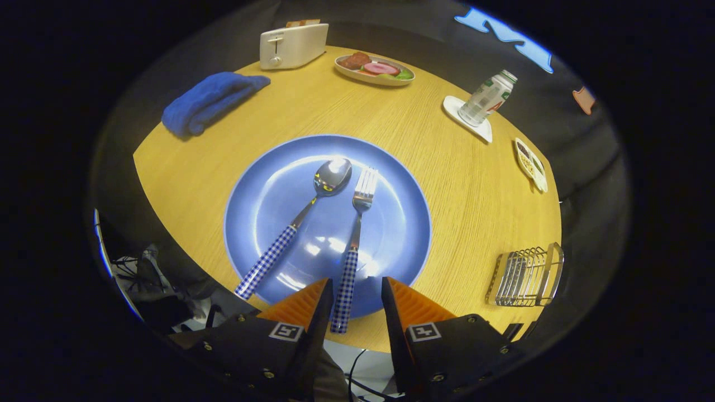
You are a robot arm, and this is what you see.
In camera coordinates, the spot at <401, 83> has a depth of 0.306 metres.
The distance from the camera to the spot at <433, 155> minus the distance to the spot at <473, 288> comes out to 0.069 metres.
Along the camera's viewing axis, the spot at <465, 271> is 0.197 metres out.
